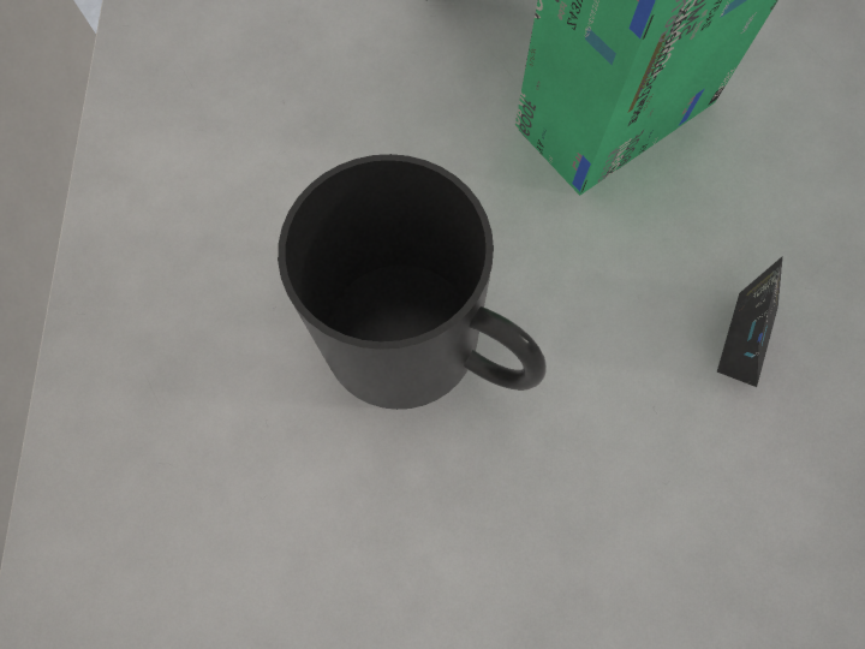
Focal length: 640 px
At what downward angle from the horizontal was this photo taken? About 70°
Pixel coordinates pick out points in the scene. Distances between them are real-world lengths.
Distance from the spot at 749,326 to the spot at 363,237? About 201 mm
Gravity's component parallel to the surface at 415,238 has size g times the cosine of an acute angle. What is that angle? About 0°
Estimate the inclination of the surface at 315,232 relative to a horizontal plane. About 90°
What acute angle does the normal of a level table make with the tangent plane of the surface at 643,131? About 0°
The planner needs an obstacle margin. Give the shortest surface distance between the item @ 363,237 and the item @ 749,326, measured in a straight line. About 105 mm
